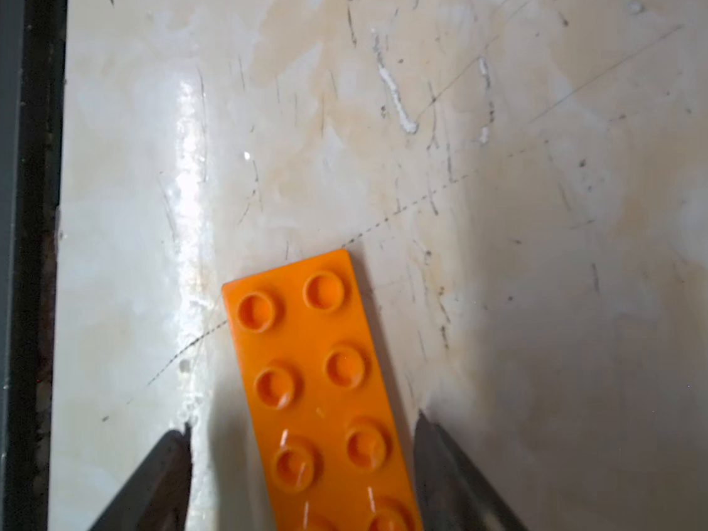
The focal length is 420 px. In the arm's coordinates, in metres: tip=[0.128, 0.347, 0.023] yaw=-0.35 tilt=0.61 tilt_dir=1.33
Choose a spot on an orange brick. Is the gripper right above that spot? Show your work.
Orange brick: at (323, 417)
Where the gripper would land: (304, 452)
Offset right in the picture: about 0.005 m
Offset up in the picture: about 0.008 m
Picture right, in the arm's axes = (cos(yaw), sin(yaw)) = (cos(-0.35), sin(-0.35)) = (0.939, -0.343)
Picture up, in the arm's axes = (-sin(yaw), cos(yaw)) = (0.343, 0.939)
Move = offset right * picture right + offset up * picture up = 0.005 * (0.939, -0.343) + 0.008 * (0.343, 0.939) = (0.007, 0.006) m
Goal = tip + move = (0.128, 0.347) + (0.007, 0.006) = (0.135, 0.353) m
Length of the move = sqrt(0.007^2 + 0.006^2) = 0.009 m
Lined up (within 0.02 m)? 0.009 < 0.02, so yes
